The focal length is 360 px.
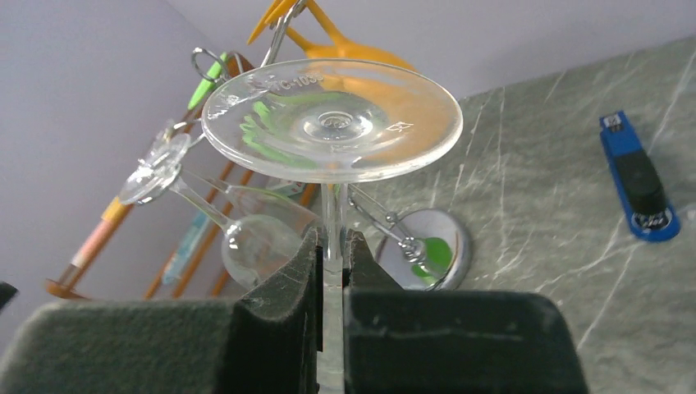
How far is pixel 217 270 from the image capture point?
80.8 centimetres

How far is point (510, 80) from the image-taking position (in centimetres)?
58.1

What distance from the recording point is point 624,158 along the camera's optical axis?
1.115 ft

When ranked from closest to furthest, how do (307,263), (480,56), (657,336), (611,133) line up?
1. (307,263)
2. (657,336)
3. (611,133)
4. (480,56)

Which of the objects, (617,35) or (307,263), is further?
(617,35)

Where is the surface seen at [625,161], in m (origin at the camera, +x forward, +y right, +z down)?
(0.336, 0.258, -0.032)

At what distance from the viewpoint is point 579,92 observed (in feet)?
1.590

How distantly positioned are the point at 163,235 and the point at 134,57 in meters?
0.366

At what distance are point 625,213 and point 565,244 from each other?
6.2cm

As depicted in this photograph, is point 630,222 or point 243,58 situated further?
point 243,58

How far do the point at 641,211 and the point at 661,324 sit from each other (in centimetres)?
9.5

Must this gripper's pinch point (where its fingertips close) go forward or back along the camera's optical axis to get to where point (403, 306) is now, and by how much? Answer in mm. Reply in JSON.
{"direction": "back", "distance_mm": 116}

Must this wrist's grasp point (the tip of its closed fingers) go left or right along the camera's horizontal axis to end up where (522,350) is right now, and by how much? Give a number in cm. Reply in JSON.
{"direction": "right", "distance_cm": 2.0}

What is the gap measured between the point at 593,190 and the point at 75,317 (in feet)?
1.522

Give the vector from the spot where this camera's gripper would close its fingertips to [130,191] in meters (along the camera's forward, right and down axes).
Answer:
(0.118, -0.163, -0.022)

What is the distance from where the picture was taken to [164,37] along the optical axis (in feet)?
2.467

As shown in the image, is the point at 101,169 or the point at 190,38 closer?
the point at 101,169

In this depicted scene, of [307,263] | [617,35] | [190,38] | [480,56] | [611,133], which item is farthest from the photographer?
[190,38]

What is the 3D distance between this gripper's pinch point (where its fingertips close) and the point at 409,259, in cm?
33.9

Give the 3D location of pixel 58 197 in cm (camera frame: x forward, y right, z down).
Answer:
(62.4, -52.5, 0.4)

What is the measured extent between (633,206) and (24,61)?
0.900m

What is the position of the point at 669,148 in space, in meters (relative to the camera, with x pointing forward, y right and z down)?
(0.367, 0.329, -0.049)

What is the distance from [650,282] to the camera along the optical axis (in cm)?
31.2

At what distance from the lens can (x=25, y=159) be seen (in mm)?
599

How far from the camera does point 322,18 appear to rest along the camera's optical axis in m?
0.286

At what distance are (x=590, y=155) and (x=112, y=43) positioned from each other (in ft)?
2.751

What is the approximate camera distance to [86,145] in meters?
0.656
